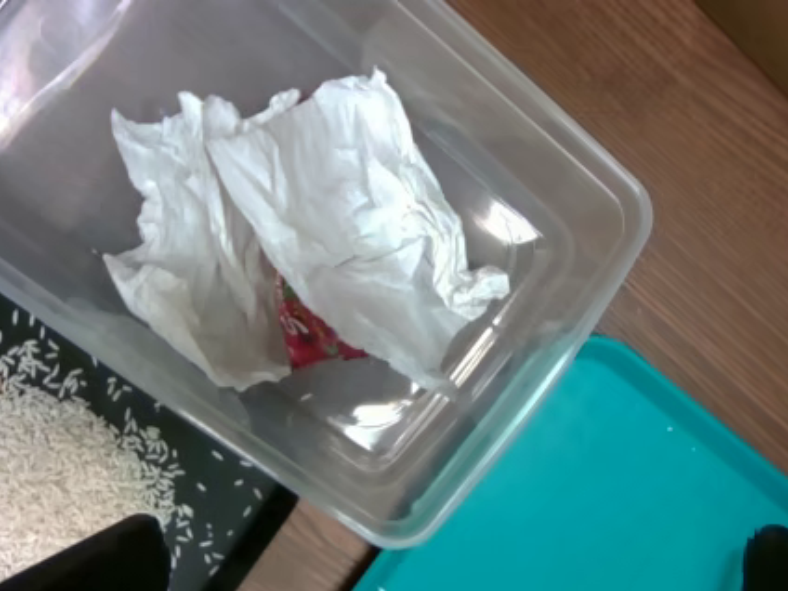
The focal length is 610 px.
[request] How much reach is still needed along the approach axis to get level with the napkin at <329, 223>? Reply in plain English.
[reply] Close to 219mm.
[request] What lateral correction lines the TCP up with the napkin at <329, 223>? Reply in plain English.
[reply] Estimate: 64mm to the left.
